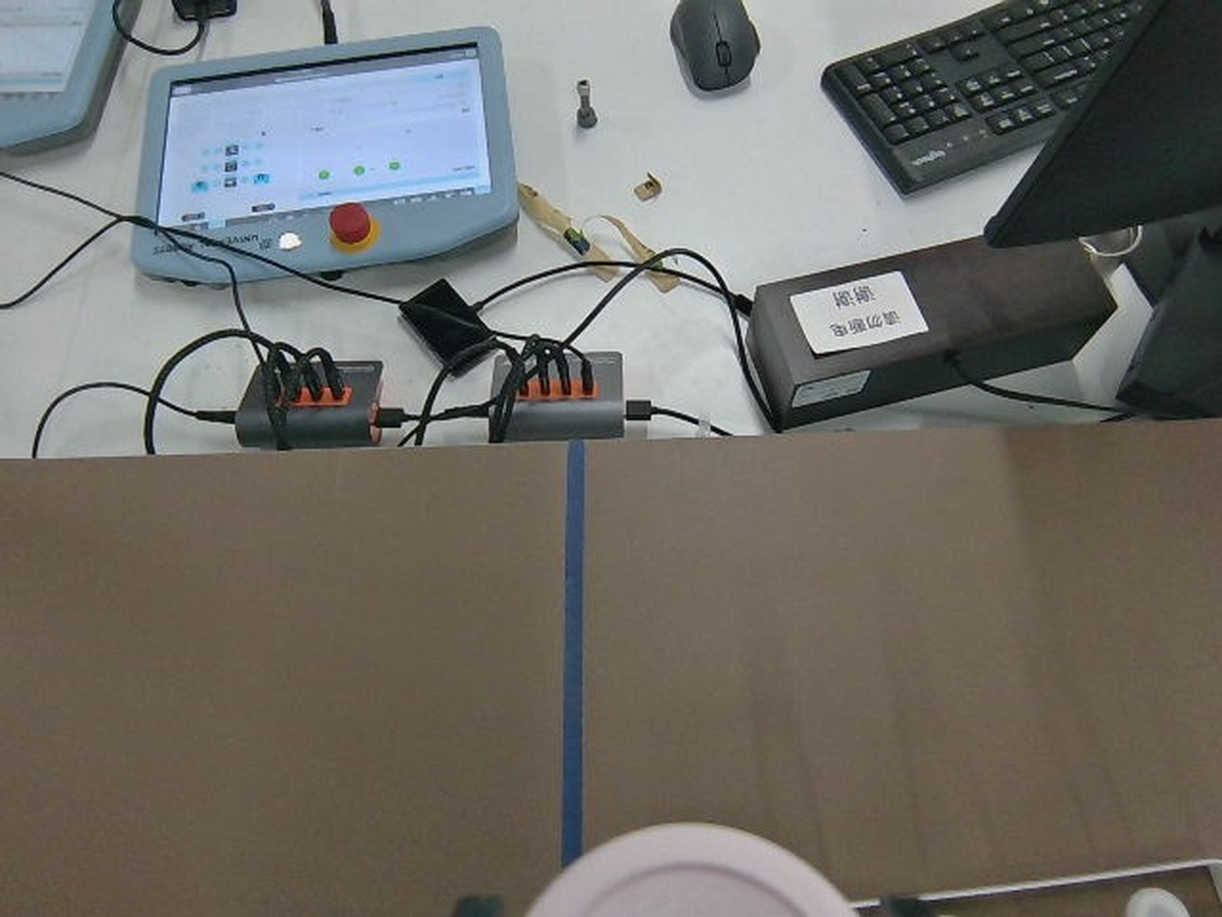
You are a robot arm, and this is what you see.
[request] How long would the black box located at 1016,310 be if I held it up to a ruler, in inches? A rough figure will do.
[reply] 9 in.
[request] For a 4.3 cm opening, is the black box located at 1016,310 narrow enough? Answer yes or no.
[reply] No.
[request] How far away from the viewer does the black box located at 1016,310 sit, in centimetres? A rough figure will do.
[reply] 59 cm.
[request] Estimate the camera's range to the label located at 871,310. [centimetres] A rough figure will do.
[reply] 59 cm.
